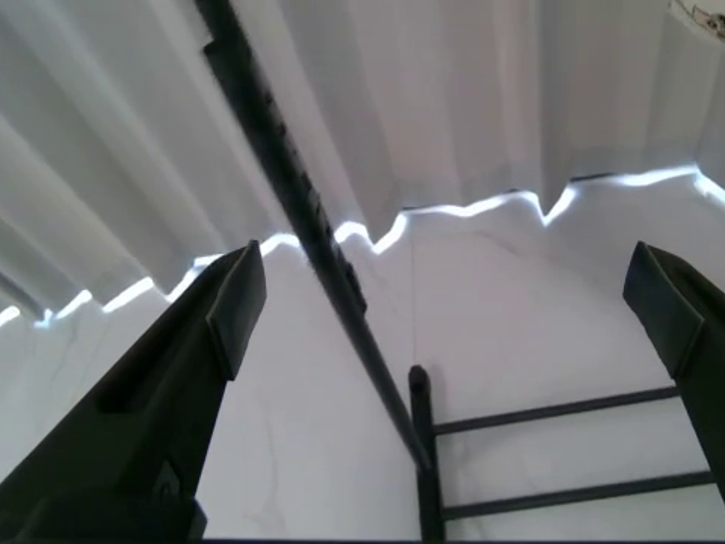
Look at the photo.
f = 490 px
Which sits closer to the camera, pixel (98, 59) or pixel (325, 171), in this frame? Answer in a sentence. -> The closer one is pixel (98, 59).
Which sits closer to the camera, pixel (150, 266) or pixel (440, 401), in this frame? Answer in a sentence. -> The closer one is pixel (440, 401).
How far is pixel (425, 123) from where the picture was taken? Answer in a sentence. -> The camera is 1176 millimetres from pixel (425, 123).
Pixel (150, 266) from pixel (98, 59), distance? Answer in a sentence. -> It comes to 510 millimetres.
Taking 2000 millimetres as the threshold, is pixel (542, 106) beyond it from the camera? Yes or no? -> No.
